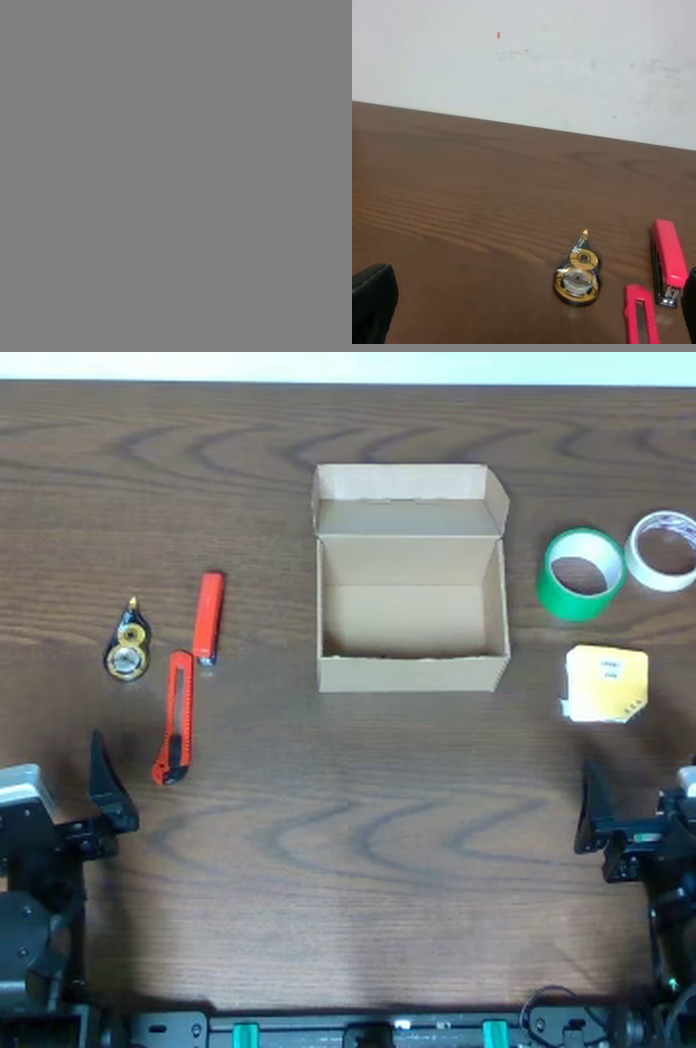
**Question:** Along the gripper's forward direction, how far do the fingertips have left to the dispenser @ (576, 280)?
**Answer:** Moving straight along its axis, the tool tip reaches the level of the dispenser @ (576, 280) after 14.8 cm.

**Question:** Is the dispenser @ (576, 280) sitting left or right of the fingertips?
**Answer:** Measured against the claw, the dispenser @ (576, 280) lies right.

